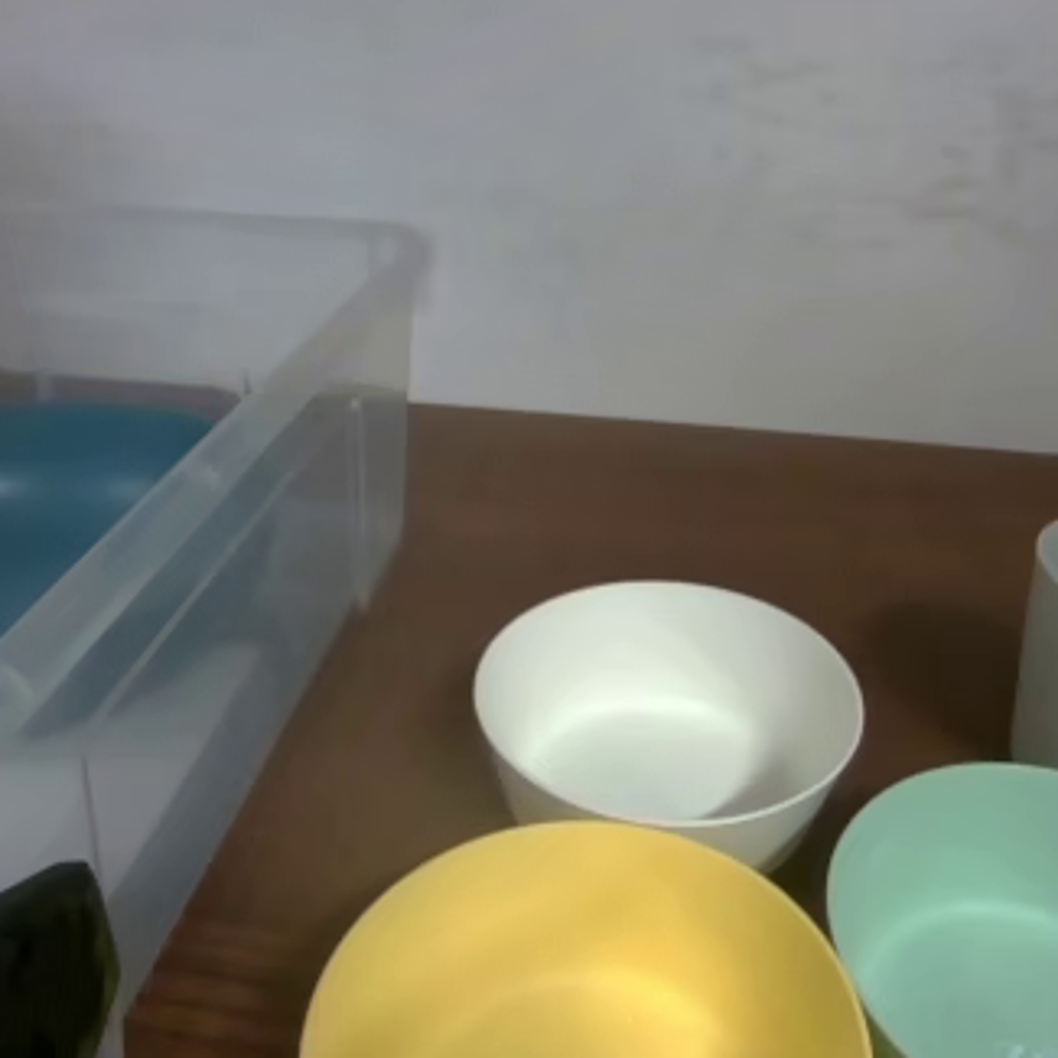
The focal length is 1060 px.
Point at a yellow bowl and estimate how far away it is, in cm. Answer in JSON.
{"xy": [581, 978], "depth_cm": 27.9}
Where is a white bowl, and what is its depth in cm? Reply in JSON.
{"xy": [668, 698], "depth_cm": 38.1}
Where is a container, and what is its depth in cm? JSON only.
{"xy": [154, 278], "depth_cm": 45.4}
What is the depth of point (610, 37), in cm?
52.7
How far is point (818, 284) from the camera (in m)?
0.576
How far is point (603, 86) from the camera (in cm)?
53.8
